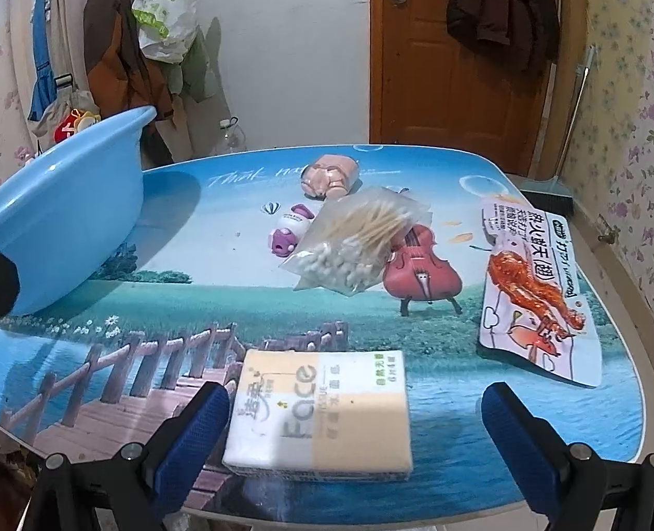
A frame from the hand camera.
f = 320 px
### Compute the depth of point (x=368, y=338) in camera coordinates. [inches]
5.8

### Which is nearer in depth, point (x=581, y=386) or point (x=583, y=440)?
point (x=583, y=440)

### What's the range from the camera to point (x=311, y=126), in inches?
60.3

### Please compare point (x=405, y=150) and point (x=365, y=494) and say which is nearer to the camera.
point (x=365, y=494)

